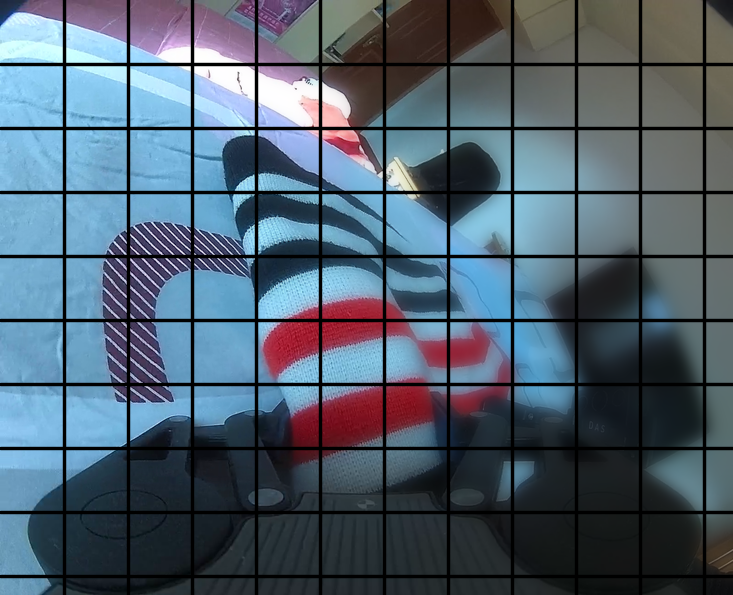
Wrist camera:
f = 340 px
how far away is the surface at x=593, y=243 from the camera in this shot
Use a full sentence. The photo places the surface at x=593, y=243 at a depth of 6.6 feet.
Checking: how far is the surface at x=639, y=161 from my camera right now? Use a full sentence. From the lens, the surface at x=639, y=161 is about 5.7 feet away.
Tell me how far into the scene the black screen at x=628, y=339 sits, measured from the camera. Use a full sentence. The range from the camera to the black screen at x=628, y=339 is 5.4 feet.
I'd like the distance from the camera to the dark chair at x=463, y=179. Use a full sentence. Along the camera's viewing axis, the dark chair at x=463, y=179 is 8.3 feet out.
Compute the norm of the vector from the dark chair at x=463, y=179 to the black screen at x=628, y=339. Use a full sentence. The estimated distance from the black screen at x=628, y=339 to the dark chair at x=463, y=179 is 5.7 feet.
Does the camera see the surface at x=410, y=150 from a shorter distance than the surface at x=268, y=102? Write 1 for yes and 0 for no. 0
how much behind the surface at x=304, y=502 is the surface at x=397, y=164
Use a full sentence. The surface at x=397, y=164 is farther from the camera than the surface at x=304, y=502 by 7.7 feet.
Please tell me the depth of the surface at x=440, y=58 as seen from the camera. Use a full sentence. The surface at x=440, y=58 is at a depth of 8.7 feet.
